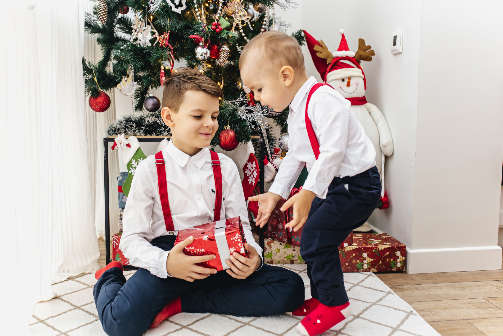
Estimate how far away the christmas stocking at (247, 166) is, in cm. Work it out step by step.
Edges: (239, 143), (252, 193)
Real span: about 21.3 cm
Span in the image = sqrt((252 - 239)^2 + (193 - 143)^2) = 52 px
Focal length: about 340 px
Depth = focal length * real span / span in the image = 340 * 21.3 / 52 = 139.3 cm
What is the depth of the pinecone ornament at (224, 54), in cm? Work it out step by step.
Edges: (225, 44), (221, 66)
Real span: about 8.8 cm
Span in the image = sqrt((225 - 221)^2 + (66 - 44)^2) = 22 px
Depth = focal length * real span / span in the image = 340 * 8.8 / 22 = 136.0 cm
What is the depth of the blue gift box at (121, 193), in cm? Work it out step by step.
Edges: (123, 172), (120, 208)
Real span: about 14.2 cm
Span in the image = sqrt((123 - 120)^2 + (208 - 172)^2) = 36 px
Depth = focal length * real span / span in the image = 340 * 14.2 / 36 = 134.1 cm
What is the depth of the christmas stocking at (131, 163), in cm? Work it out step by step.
Edges: (115, 138), (128, 194)
Real span: about 22.0 cm
Span in the image = sqrt((128 - 115)^2 + (194 - 138)^2) = 57 px
Depth = focal length * real span / span in the image = 340 * 22.0 / 57 = 131.2 cm
